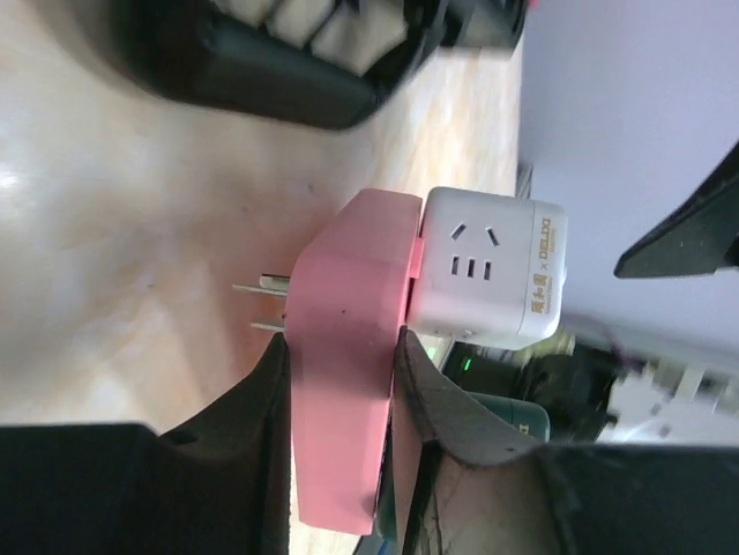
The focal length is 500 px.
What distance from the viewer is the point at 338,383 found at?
0.14m

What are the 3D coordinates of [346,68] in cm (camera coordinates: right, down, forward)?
(-0.9, -7.8, 18.7)

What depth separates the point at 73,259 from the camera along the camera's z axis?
0.426ft

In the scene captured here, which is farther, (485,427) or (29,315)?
(29,315)

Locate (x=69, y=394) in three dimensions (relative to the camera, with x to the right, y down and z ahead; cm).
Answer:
(-8.6, 3.4, 13.8)

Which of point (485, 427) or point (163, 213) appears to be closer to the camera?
point (485, 427)

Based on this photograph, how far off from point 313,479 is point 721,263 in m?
0.23

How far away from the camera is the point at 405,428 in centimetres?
10.2

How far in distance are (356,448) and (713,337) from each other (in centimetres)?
81.5

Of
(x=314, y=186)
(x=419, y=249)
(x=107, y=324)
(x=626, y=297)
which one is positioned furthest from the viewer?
(x=626, y=297)

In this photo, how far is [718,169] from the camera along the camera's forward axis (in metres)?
0.24

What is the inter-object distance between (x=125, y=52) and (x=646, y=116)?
600 mm

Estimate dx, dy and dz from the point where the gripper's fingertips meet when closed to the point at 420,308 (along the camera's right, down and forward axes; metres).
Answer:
(0.023, -0.009, 0.014)

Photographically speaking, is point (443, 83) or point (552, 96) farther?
point (552, 96)

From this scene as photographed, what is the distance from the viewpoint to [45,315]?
126 millimetres

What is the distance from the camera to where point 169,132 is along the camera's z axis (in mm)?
149

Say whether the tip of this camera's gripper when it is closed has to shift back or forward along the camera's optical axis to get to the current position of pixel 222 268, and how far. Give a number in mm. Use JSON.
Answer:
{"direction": "forward", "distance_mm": 35}

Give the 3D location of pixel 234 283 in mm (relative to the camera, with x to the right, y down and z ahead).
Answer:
(-53, 3, 193)

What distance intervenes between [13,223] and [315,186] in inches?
5.20

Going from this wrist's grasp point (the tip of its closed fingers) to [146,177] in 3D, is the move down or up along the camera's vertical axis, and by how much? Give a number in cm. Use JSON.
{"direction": "up", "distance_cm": 4.9}

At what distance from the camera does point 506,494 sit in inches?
1.90

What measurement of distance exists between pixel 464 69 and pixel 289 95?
0.25 metres

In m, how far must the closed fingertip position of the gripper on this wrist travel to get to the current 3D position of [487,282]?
0.05

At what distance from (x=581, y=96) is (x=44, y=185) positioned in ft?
1.96

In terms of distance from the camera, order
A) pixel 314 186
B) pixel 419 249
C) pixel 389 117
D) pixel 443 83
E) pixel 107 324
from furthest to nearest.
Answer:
pixel 443 83 → pixel 389 117 → pixel 314 186 → pixel 419 249 → pixel 107 324

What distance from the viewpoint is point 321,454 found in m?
0.16

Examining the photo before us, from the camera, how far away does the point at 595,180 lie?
0.66 m
